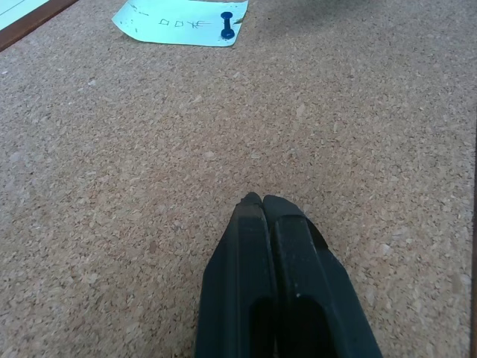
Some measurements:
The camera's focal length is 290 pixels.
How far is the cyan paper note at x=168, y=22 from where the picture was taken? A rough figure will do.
18 cm
